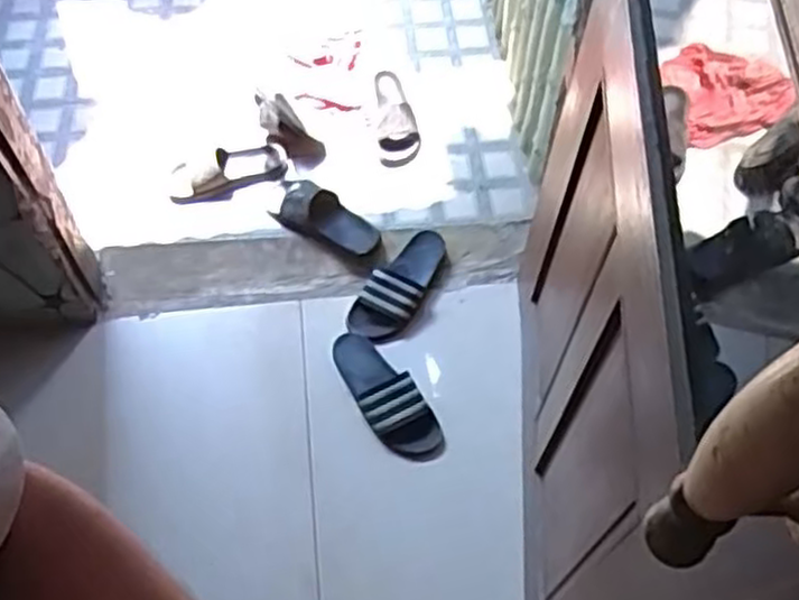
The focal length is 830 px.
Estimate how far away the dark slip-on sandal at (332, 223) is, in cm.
174.3
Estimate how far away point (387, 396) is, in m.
1.49
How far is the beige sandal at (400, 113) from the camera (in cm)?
189.7
